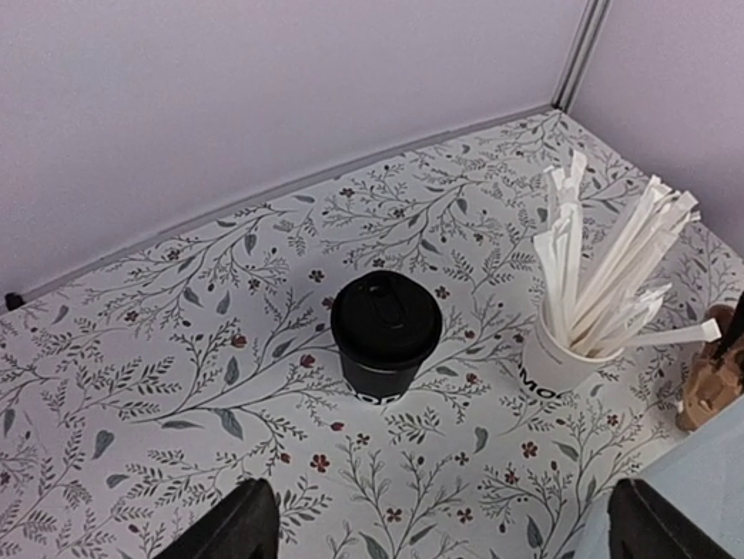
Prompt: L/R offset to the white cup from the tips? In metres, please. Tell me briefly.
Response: 0.098 m right.

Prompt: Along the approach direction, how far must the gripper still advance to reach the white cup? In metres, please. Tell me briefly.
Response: Roughly 0.279 m.

